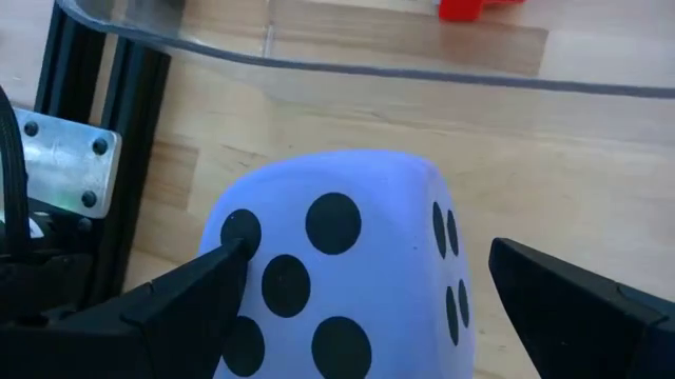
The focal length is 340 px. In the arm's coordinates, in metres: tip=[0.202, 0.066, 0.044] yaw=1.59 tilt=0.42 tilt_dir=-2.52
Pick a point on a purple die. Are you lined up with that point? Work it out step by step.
Purple die: pixel (338, 275)
Spot straight below the gripper: (371, 252)
Gap right in the image ≈ -0.005 m
Gap up in the image ≈ -0.003 m
Image right, in the arm's axes = (cos(yaw), sin(yaw)) = (cos(1.59), sin(1.59)) = (-0.019, 1.000)
Image up, in the arm's axes = (-sin(yaw), cos(yaw)) = (-1.000, -0.019)
Move = gap right × image right + gap up × image up = -0.005 × (-0.019, 1.000) + (-0.003) × (-1.000, -0.019) = (0.003, -0.005) m
New position = tip + move = (0.202, 0.066) + (0.003, -0.005) = (0.205, 0.061) m
Length of the move = √(0.003² + (-0.005)²) = 0.006 m
Lined up (within 0.02 m)? 0.006 < 0.02, so yes
